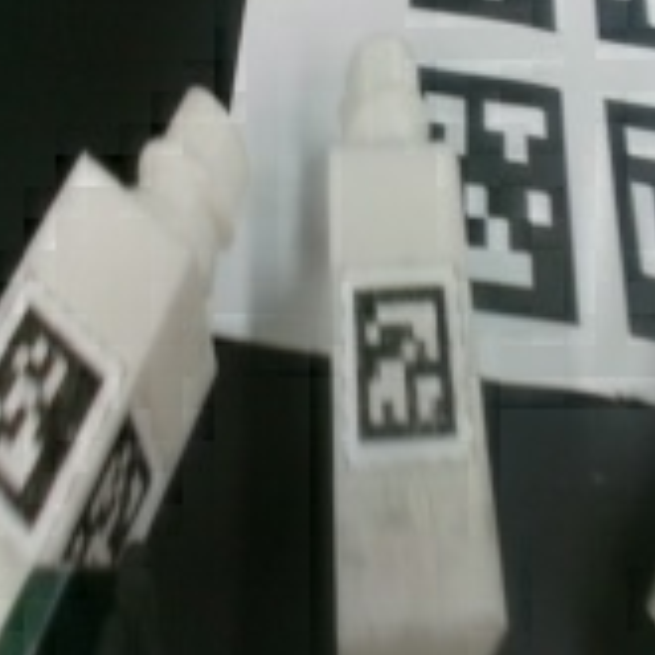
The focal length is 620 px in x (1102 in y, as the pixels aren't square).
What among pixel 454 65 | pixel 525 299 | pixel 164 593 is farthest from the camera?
pixel 454 65

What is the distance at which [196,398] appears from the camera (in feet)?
0.50

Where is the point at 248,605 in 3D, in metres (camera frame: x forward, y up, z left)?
(0.144, -0.035, 0.017)

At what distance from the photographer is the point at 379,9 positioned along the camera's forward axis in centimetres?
19.7

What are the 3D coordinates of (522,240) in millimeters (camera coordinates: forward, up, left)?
(171, 14, -54)

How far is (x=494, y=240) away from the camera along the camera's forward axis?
171 mm

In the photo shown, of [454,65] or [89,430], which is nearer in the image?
[89,430]

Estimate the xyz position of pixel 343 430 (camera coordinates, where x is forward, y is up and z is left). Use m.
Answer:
(0.123, -0.011, -0.003)

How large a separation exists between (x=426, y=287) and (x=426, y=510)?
0.092 ft

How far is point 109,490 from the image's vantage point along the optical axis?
0.13 meters

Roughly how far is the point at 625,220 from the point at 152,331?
0.421ft

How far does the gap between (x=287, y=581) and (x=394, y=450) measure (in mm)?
37

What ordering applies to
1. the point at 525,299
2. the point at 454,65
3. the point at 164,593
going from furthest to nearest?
1. the point at 454,65
2. the point at 525,299
3. the point at 164,593

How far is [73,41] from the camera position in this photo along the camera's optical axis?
7.64 inches

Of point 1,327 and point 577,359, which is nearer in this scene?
point 1,327

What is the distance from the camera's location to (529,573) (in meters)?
0.14

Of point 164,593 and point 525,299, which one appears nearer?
point 164,593

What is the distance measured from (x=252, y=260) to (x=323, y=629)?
0.193 feet

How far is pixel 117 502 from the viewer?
0.439 feet

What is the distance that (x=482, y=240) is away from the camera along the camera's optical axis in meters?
0.17

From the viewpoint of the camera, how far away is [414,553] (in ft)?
0.38

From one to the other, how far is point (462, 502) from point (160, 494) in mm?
71

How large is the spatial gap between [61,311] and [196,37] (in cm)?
8.0
